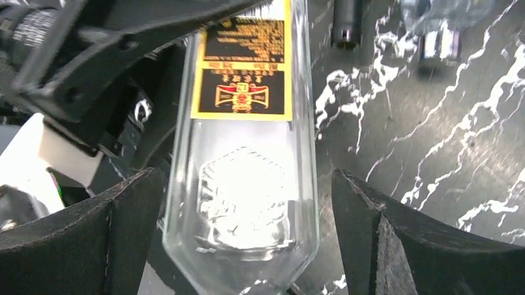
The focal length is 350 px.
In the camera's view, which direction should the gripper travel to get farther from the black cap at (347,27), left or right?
left
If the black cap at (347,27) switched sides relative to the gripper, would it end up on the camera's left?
yes
